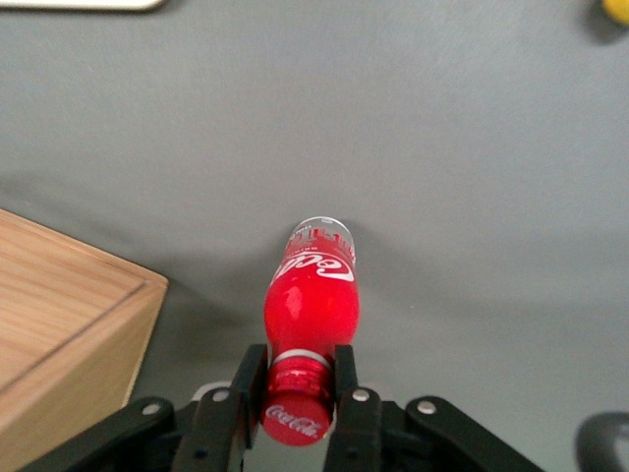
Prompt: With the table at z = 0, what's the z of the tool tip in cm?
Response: 18.3

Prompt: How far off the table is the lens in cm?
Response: 31.7

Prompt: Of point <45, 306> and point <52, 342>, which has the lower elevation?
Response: point <45, 306>

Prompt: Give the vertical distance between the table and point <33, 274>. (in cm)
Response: 7.5

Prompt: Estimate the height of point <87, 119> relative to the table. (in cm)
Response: 0.0

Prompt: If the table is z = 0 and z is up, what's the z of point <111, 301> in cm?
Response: 6.9

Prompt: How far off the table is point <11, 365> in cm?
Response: 15.3

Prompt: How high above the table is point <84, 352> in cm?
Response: 12.6

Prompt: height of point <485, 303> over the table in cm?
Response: 0.0

